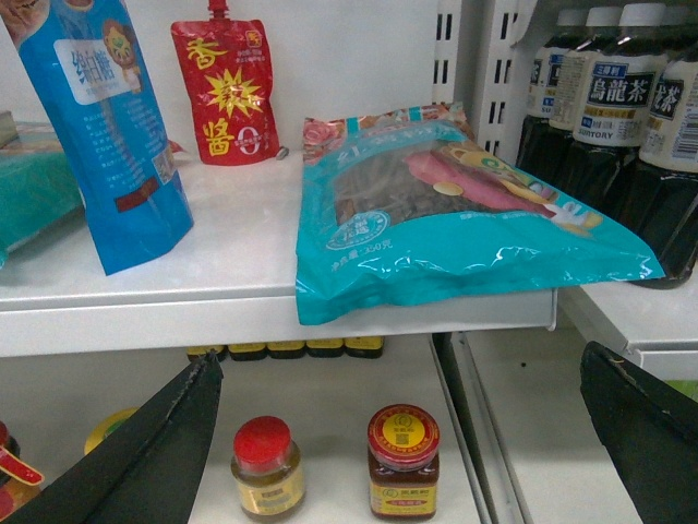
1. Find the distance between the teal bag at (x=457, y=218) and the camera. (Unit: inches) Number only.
10.4
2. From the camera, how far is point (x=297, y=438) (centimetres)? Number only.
54.7
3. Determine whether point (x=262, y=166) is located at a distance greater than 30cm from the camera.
Yes.
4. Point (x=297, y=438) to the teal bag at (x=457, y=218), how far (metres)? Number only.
0.397
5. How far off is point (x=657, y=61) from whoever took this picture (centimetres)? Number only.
35.2
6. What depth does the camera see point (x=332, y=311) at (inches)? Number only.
9.7
